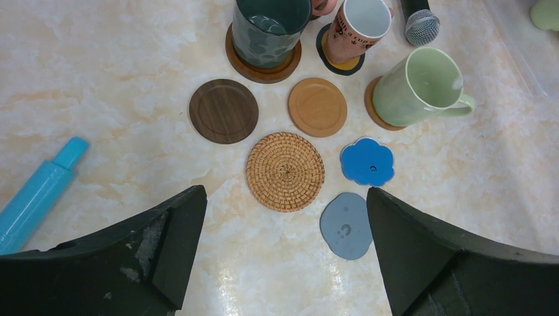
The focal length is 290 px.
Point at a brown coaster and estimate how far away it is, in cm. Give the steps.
Location: (284, 164)
Endpoints: (256, 144), (312, 200)
Apparent size = √((312 - 256)² + (200 - 144)²) = 79 px
Physical size ≈ 10.6 cm
Distance from the camera = focal length · physical size / apparent size = 290 · 10.6 / 79 = 38.9 cm
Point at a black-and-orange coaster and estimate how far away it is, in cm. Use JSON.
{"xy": [346, 68], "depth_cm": 44.1}
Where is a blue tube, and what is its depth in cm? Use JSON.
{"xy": [24, 213], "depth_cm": 28.0}
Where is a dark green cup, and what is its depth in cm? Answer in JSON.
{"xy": [270, 21], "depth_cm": 39.9}
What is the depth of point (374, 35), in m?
0.38
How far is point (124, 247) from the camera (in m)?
0.08
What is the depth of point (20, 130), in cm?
31.8
